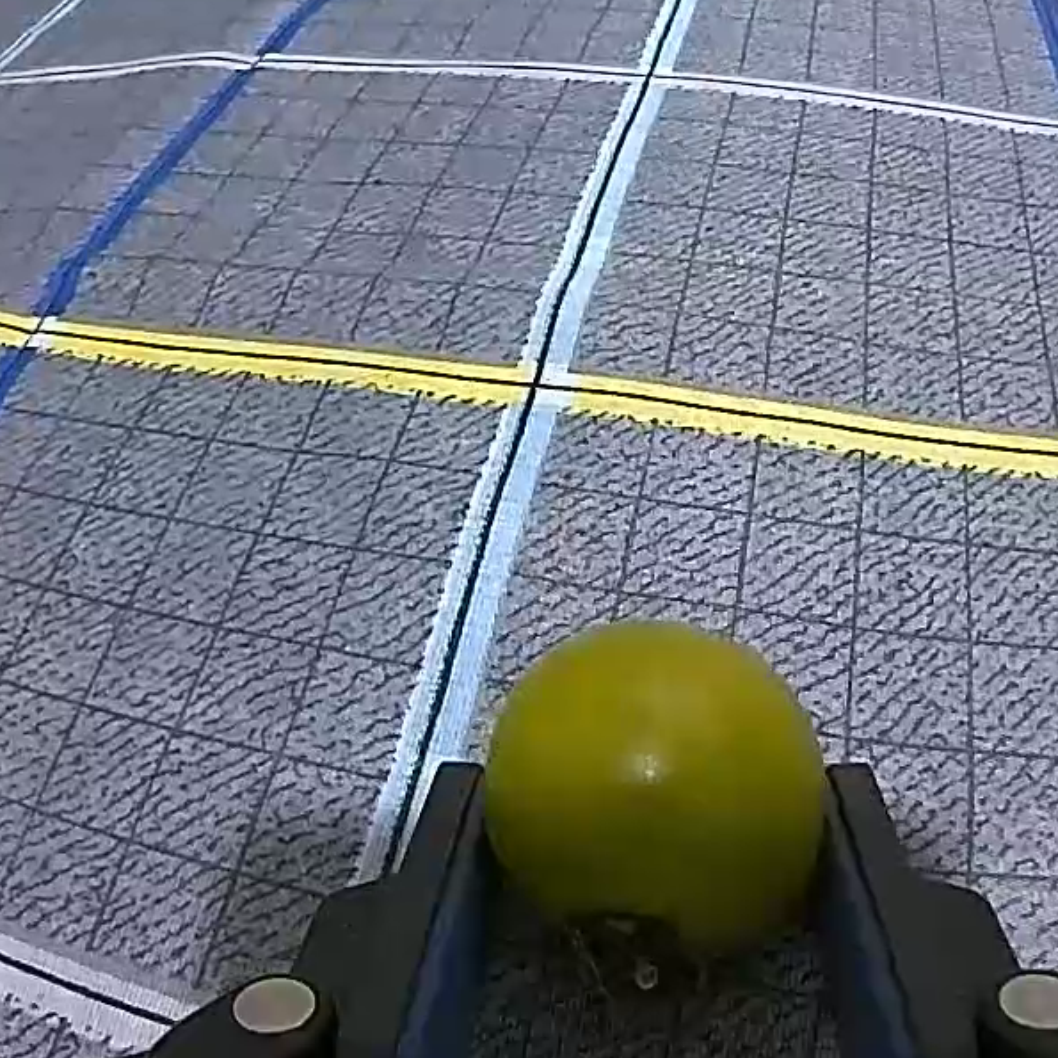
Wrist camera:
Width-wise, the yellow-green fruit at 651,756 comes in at 0.03 m.
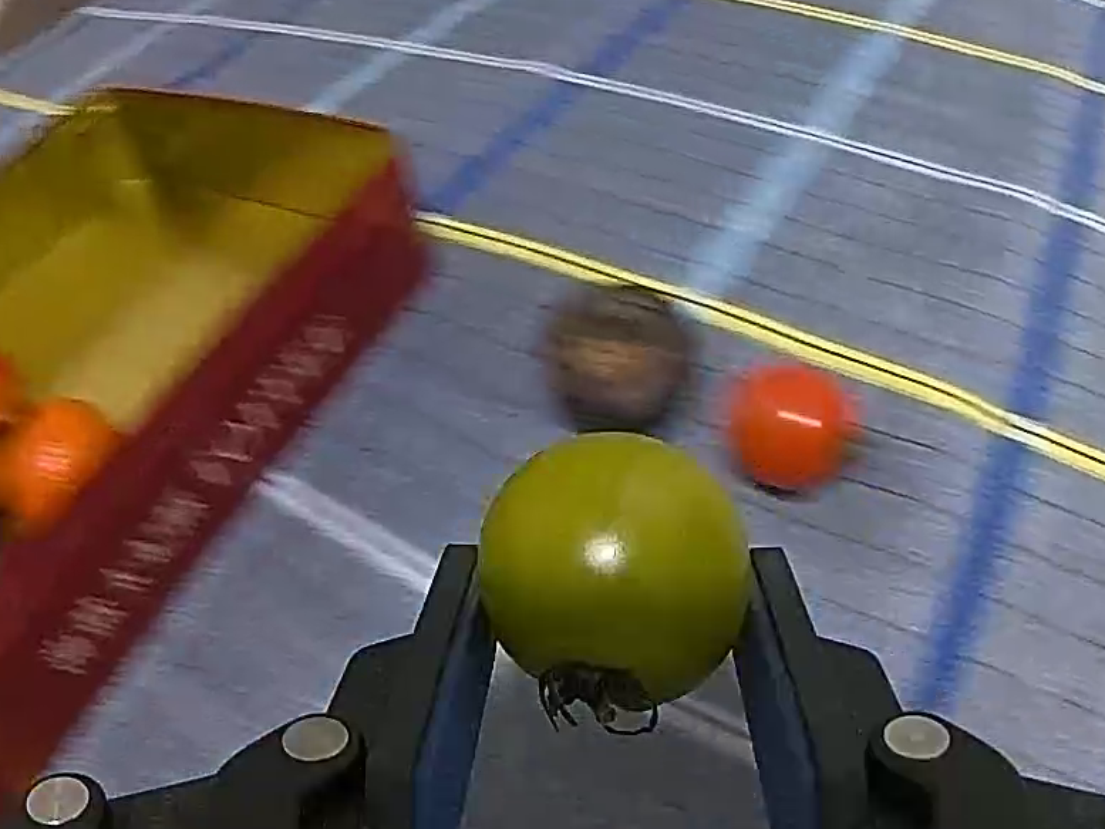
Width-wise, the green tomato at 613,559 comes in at 0.03 m.
